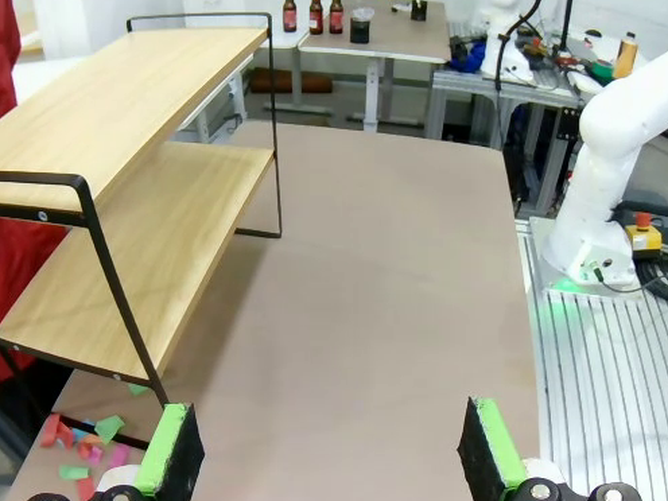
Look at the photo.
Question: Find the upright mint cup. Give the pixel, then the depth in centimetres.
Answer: can't see any upright mint cup

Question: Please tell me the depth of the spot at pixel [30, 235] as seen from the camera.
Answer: 63.5 cm

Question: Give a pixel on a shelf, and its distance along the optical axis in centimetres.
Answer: [108, 194], 29.2 cm

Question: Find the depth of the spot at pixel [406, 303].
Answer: 68.5 cm

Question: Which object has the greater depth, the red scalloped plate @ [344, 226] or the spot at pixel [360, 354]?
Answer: not visible

